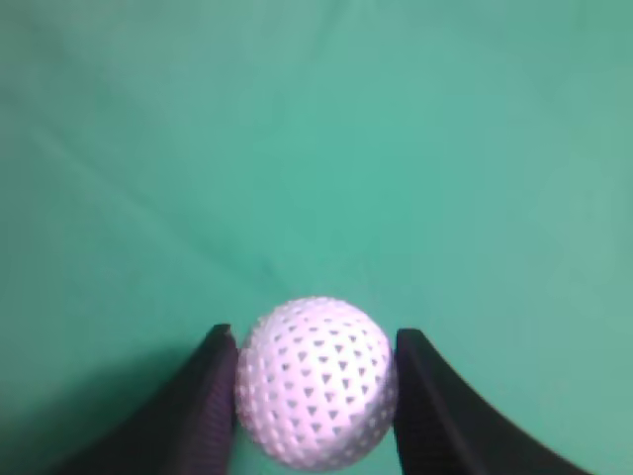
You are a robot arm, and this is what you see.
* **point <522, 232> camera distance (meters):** 0.23
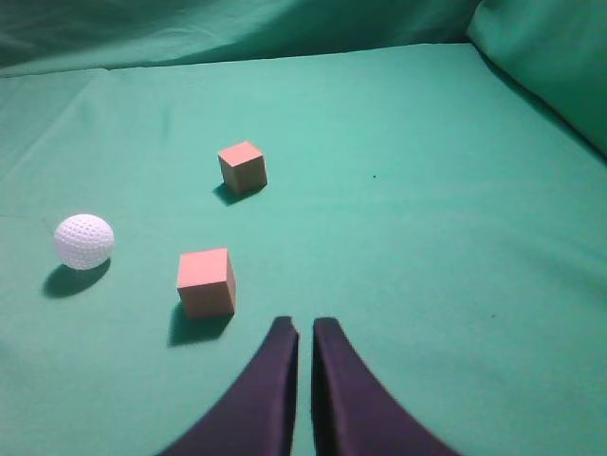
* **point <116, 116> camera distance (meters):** 0.56
